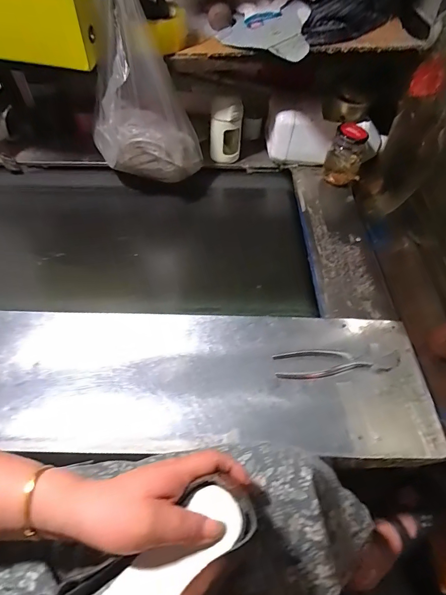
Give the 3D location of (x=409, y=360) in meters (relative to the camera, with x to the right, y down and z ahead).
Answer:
(0.294, 0.099, 0.574)

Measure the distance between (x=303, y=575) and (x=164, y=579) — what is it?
6.69 inches

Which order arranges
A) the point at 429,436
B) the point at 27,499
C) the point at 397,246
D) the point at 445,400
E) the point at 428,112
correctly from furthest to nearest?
the point at 397,246 > the point at 428,112 > the point at 445,400 > the point at 429,436 > the point at 27,499

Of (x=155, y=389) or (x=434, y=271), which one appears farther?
(x=434, y=271)

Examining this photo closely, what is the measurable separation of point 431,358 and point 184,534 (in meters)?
0.578

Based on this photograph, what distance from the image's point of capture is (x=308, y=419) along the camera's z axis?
0.519m

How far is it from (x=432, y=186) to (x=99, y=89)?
753 millimetres

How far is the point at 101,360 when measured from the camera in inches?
22.31

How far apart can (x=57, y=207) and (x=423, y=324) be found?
832 mm

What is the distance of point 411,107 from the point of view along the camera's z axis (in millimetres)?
786

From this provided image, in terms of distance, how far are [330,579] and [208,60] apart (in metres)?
0.862

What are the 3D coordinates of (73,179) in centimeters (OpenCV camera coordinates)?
(-38.3, -30.3, 93.4)

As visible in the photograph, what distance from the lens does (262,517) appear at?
1.143 ft

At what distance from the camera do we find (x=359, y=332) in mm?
602

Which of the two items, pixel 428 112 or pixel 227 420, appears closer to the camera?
pixel 227 420

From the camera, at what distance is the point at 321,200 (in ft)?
2.834

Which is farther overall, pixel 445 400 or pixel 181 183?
pixel 181 183

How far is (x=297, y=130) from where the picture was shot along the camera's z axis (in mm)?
884

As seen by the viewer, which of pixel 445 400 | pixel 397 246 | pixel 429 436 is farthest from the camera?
pixel 397 246

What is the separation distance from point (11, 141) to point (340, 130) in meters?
0.897

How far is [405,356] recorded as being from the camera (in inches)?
22.76

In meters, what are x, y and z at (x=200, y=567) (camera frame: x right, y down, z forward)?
(-0.017, 0.210, 0.283)

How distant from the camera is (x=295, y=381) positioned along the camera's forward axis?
1.817ft
